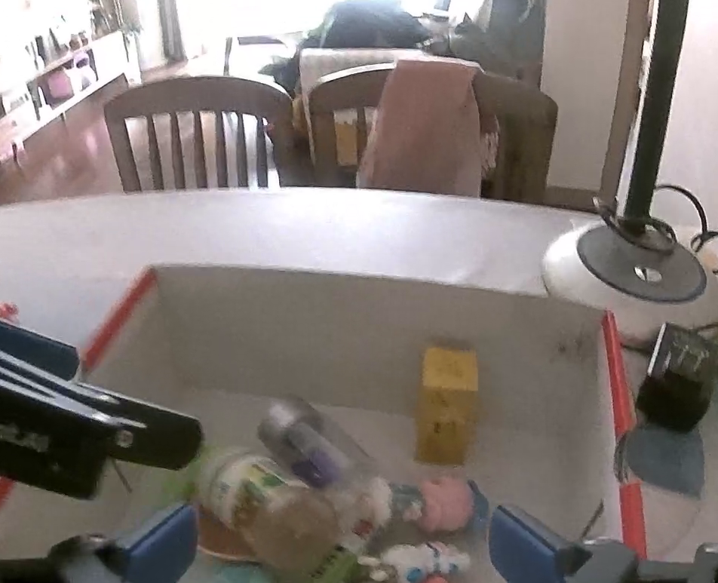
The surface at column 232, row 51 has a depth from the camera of 323.6 cm.
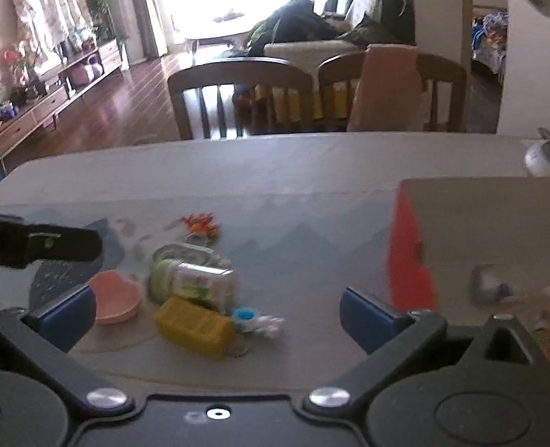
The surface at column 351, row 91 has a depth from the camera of 101.6 cm.
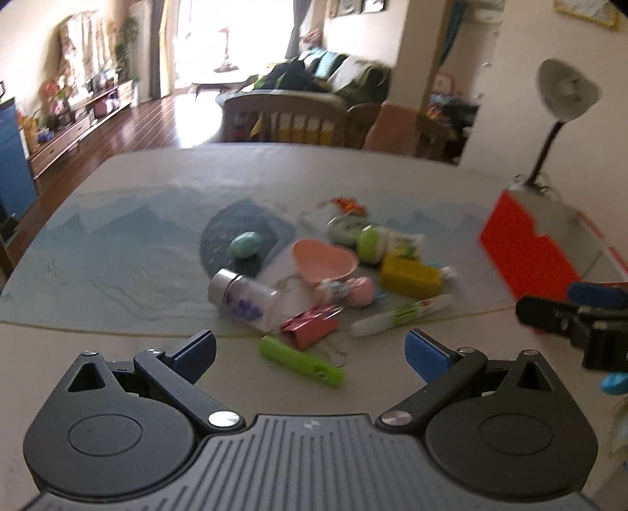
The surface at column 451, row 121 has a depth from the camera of 285.6 cm.
